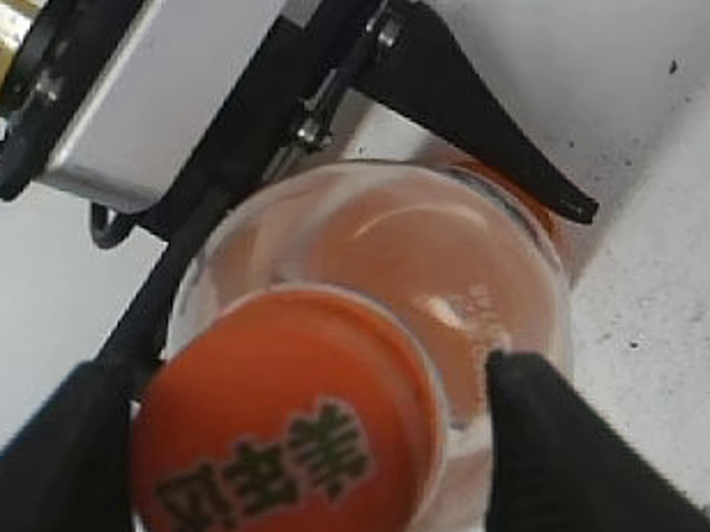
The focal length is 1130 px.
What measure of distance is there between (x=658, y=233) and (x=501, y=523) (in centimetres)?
23.6

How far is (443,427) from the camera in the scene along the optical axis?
114mm

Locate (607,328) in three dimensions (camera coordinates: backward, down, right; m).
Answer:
(-0.338, 0.018, 0.074)

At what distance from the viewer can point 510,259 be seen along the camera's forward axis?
0.509ft

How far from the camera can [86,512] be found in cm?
9.6

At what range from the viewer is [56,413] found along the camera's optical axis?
0.339 ft

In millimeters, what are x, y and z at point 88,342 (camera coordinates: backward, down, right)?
(-372, 25, -88)

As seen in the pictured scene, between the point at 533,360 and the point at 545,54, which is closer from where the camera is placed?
the point at 533,360

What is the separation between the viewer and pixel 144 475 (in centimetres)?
10.8

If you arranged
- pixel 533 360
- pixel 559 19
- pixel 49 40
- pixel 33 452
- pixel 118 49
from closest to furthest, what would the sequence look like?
pixel 33 452, pixel 533 360, pixel 118 49, pixel 49 40, pixel 559 19

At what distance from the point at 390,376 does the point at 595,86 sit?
0.241m

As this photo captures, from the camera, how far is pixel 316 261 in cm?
14.2

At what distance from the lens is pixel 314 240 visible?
14.5 cm

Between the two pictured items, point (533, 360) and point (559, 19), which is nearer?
point (533, 360)

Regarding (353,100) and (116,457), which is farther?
(353,100)

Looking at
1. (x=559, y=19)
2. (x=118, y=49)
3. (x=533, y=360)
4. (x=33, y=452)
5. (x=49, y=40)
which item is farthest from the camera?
(x=559, y=19)

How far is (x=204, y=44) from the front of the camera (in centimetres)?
20.4

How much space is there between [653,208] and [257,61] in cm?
13.1

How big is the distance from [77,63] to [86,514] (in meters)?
0.128

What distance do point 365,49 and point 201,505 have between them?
0.192 metres

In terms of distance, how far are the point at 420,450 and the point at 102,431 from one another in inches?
1.17

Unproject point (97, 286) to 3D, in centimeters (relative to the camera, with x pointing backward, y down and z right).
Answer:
(-36.8, 0.7, -8.4)

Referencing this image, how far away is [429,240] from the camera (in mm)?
146
